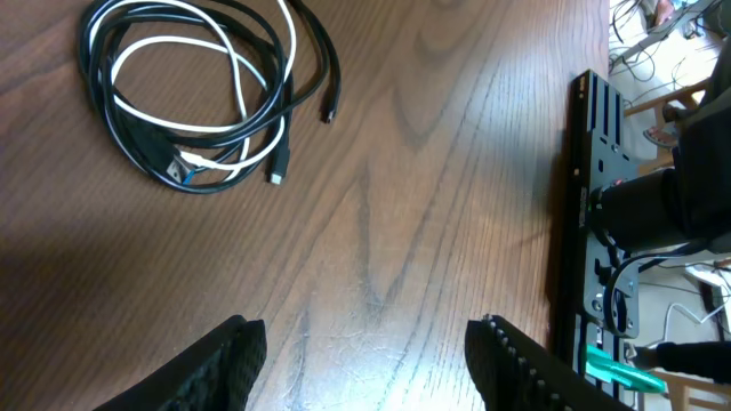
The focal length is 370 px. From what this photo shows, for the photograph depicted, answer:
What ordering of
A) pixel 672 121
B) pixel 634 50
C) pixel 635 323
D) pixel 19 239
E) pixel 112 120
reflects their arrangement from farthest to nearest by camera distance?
pixel 634 50
pixel 672 121
pixel 635 323
pixel 112 120
pixel 19 239

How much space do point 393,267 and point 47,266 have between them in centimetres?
19.5

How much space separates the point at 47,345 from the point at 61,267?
0.118ft

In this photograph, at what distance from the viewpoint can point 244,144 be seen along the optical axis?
0.785 feet

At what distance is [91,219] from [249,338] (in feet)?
0.500

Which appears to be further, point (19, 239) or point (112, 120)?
point (112, 120)

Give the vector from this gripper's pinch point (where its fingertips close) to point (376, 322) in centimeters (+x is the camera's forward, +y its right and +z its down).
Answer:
(15.0, 0.6, 4.3)

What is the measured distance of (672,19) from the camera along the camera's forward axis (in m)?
2.490

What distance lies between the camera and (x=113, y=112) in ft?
0.666

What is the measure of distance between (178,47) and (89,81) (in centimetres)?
6.0

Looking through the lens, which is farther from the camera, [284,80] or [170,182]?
[284,80]

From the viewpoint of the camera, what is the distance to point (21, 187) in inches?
7.26

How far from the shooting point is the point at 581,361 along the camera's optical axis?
292 mm

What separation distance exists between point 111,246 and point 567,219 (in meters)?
0.368

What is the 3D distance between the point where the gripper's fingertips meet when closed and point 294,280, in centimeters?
14.3

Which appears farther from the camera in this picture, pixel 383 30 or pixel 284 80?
pixel 383 30

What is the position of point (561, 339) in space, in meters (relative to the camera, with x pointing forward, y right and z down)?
(0.305, 0.160, 0.111)

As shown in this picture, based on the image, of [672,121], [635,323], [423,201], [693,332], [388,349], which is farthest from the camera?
[693,332]

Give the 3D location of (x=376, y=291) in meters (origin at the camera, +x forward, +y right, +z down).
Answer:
(0.252, 0.006, 0.058)

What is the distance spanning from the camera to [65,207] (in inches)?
7.48

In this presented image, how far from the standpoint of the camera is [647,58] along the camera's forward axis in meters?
2.662

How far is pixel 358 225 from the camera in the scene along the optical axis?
26.2 cm

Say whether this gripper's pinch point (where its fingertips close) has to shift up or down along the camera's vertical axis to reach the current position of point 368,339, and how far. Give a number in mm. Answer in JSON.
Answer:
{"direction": "down", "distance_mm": 53}

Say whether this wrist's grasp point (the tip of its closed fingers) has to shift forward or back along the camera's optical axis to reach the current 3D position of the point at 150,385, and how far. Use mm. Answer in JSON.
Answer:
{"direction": "back", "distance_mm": 34}

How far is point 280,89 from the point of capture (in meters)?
0.255

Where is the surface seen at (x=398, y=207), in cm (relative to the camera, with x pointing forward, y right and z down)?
(28.1, 2.3, 0.1)

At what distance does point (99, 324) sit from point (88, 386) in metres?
0.028
